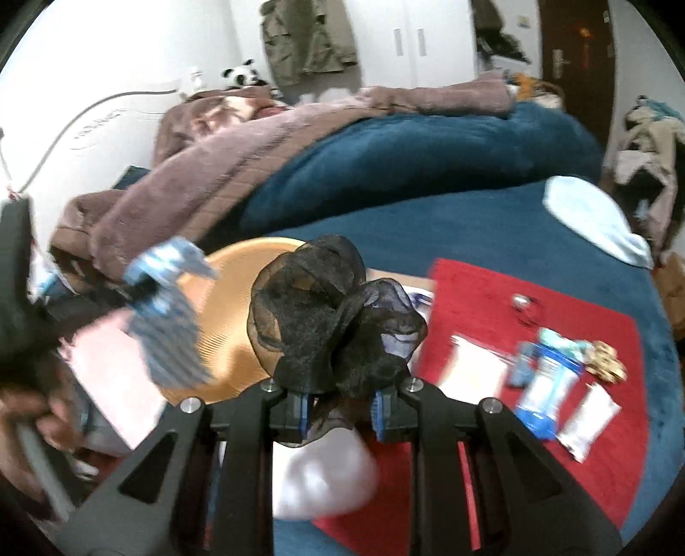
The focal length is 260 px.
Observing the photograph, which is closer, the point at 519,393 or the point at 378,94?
the point at 519,393

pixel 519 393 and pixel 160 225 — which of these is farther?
pixel 160 225

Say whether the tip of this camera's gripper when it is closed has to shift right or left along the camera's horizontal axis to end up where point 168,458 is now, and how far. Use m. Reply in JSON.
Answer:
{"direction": "left", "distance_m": 0.046}

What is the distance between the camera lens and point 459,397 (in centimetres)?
25.3

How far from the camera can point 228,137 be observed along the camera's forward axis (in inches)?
19.65

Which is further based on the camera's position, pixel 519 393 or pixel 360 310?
pixel 519 393

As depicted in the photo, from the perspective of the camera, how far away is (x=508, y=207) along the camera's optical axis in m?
0.523

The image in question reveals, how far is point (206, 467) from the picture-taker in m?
0.048

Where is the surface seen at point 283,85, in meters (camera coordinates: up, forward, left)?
(1.250, 1.417, 0.367)

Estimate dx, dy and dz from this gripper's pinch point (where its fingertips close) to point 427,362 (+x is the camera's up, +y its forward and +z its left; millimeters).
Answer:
(-82, 188, -116)

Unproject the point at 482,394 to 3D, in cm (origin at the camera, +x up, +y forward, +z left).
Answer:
(-14.1, 24.5, -16.5)

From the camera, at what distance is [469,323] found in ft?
1.128

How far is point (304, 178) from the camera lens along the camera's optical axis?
55.7 cm

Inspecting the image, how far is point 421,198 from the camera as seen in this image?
0.600m

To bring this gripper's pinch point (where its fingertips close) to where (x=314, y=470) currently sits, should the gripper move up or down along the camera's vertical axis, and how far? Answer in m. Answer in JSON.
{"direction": "down", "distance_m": 0.090}

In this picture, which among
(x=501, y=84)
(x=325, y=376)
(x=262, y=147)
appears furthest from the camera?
(x=501, y=84)

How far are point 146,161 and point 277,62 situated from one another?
40.16 inches

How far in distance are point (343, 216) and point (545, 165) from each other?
0.614 m

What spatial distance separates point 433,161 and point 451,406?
23.12 inches

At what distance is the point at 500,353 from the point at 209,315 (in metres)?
0.434

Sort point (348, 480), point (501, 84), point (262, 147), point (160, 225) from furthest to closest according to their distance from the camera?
point (501, 84) → point (262, 147) → point (160, 225) → point (348, 480)

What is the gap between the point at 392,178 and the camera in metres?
0.560

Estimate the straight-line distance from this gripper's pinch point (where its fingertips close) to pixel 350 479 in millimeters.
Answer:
104

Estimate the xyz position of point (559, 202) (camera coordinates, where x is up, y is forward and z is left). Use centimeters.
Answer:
(17.9, 47.8, -56.4)

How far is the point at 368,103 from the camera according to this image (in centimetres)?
73.4

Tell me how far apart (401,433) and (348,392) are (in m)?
0.021

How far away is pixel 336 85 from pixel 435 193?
52.72 inches
